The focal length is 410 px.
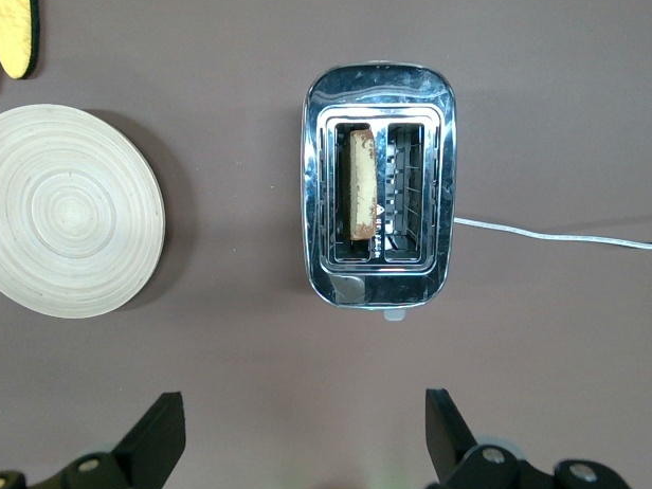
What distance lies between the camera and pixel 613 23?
0.532m

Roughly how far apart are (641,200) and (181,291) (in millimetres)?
690

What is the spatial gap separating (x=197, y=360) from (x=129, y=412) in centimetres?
15.4

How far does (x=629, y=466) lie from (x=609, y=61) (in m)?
0.627

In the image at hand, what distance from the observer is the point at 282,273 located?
24.40 inches

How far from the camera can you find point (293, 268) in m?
0.617

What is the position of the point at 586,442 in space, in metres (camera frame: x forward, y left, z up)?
(0.647, -0.423, -0.322)

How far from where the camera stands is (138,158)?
560 millimetres

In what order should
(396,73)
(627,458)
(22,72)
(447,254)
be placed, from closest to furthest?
(396,73) → (447,254) → (22,72) → (627,458)

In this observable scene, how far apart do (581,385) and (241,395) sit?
0.539 m

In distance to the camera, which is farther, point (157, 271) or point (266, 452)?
point (266, 452)

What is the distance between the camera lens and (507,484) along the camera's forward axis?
93 millimetres

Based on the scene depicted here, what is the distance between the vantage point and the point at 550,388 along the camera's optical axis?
63.3 centimetres

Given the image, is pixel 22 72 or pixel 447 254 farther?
pixel 22 72

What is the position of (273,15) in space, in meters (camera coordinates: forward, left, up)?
(0.552, 0.071, 0.309)

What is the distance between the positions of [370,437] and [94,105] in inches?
25.95

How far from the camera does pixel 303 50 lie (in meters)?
0.559

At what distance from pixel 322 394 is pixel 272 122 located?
0.424 meters

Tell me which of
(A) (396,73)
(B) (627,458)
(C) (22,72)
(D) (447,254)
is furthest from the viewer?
(B) (627,458)

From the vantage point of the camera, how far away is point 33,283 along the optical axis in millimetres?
613

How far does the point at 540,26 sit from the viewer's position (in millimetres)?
537

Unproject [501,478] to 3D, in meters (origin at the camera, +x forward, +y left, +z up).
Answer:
(0.094, -0.041, -0.055)
